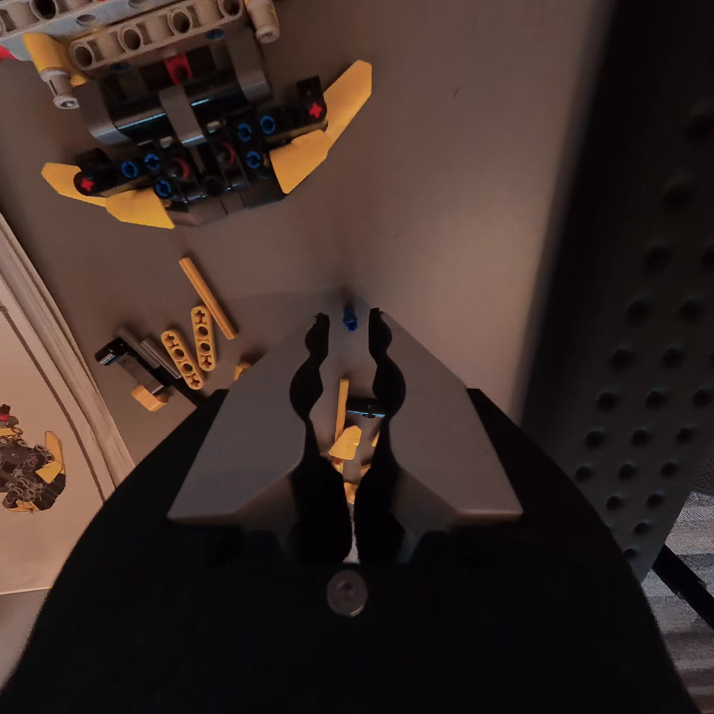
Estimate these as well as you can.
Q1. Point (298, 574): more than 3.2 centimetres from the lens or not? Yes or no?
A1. Yes

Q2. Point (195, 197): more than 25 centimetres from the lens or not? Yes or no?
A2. No

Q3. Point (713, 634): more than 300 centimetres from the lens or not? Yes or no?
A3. No

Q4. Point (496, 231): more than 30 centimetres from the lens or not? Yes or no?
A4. No

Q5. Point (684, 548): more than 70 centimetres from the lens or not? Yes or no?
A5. Yes

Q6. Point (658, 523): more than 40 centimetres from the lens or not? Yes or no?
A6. No

